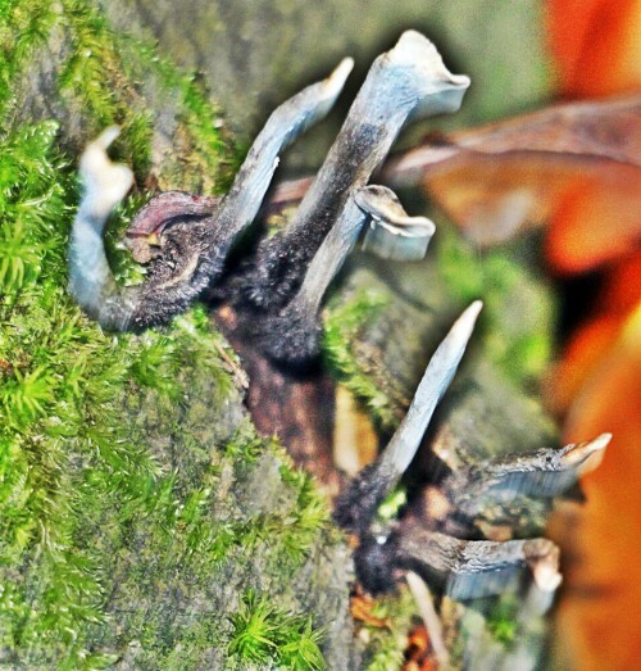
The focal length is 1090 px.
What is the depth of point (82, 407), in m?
0.103
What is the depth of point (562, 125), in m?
0.122
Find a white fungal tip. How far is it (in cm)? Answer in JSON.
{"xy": [103, 176], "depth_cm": 9.6}
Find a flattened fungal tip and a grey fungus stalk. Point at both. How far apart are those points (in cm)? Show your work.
Flattened fungal tip: at (424, 58), depth: about 10.9 cm
Grey fungus stalk: at (180, 221), depth: about 11.2 cm
Difference in the image plane: about 3.0 cm
Depth difference = 11.2 - 10.9 = 0.3 cm
Total distance = sqrt(difference in the image plane^2 + depth difference^2) = sqrt(3.0^2 + 0.3^2) = 3.0 cm
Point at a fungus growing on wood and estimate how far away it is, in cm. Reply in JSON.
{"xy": [300, 297], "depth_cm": 11.4}
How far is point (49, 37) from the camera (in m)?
0.109
